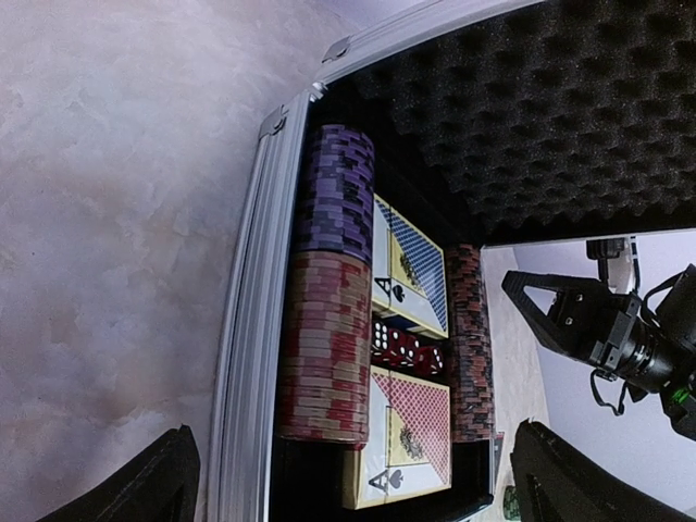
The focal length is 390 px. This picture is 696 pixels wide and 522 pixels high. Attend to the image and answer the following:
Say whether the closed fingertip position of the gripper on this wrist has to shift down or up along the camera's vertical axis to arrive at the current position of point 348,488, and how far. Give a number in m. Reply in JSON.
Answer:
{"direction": "down", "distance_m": 0.042}

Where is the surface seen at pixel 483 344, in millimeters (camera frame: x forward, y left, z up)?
(240, -88, -55)

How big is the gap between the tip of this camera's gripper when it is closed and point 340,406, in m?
0.028

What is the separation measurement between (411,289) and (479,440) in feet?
0.391

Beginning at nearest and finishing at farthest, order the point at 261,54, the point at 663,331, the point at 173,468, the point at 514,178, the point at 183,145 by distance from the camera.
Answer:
the point at 173,468 < the point at 183,145 < the point at 261,54 < the point at 514,178 < the point at 663,331

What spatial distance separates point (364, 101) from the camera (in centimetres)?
19.3

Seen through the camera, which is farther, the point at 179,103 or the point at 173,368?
the point at 179,103

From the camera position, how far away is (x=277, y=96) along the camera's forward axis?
209 millimetres

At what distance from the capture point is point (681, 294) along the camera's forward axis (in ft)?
0.825

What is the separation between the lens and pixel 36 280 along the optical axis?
90 millimetres

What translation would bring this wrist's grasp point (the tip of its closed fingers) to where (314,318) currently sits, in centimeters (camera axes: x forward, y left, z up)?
(3.9, 1.3, 3.1)

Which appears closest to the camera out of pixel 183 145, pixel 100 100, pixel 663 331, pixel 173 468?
pixel 173 468

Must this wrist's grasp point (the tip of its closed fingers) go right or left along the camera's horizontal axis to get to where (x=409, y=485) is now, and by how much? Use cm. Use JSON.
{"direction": "right", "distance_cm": 2.8}

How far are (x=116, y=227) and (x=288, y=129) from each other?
87 mm

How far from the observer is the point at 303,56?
0.799 feet

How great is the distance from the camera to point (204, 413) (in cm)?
12.6

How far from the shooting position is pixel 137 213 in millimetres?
125

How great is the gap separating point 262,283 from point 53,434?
0.288 feet

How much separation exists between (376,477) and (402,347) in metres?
0.074

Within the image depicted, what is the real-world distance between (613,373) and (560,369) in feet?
1.163

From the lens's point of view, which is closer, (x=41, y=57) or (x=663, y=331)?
(x=41, y=57)

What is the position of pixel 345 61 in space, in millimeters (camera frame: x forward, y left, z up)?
(164, 2, 94)

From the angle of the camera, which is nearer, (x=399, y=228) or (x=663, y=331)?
(x=399, y=228)

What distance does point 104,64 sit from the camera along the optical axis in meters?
0.122

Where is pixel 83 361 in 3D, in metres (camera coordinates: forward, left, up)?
(0.096, 0.082, -0.031)

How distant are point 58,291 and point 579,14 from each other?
0.212 m

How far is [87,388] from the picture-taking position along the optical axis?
0.311ft
